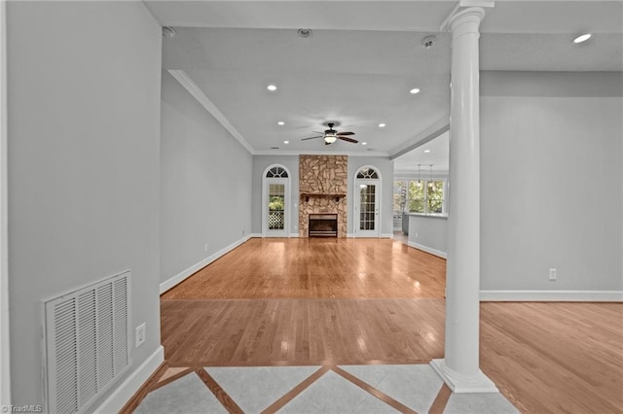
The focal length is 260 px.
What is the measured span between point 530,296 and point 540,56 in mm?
2670

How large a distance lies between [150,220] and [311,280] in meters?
2.49

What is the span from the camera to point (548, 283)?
3.01 m

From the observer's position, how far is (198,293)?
311 cm

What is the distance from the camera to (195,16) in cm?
178

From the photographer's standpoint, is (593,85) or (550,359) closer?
(550,359)

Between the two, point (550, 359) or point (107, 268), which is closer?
point (107, 268)

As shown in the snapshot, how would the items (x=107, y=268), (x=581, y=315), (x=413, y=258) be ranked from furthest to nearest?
(x=413, y=258) > (x=581, y=315) > (x=107, y=268)

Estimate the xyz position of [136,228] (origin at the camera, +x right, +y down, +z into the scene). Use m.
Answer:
(-1.09, 0.14, 1.60)

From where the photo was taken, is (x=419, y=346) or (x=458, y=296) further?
(x=419, y=346)

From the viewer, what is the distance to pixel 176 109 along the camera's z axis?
3342 millimetres

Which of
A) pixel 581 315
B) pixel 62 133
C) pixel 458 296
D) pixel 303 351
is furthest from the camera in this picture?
pixel 581 315

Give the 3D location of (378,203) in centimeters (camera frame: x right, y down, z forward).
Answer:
(229, -12, 878)

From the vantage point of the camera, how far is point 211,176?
4.66m

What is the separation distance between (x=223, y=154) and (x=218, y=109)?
3.27 ft

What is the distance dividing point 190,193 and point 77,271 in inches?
107

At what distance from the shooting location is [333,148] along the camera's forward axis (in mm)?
7840

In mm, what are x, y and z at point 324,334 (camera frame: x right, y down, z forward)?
(113, 1103, 2203)

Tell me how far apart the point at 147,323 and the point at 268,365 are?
863mm

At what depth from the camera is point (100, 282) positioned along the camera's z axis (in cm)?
128

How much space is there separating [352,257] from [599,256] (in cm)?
355

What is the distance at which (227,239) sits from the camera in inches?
226

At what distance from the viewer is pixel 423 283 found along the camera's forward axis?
12.0 ft
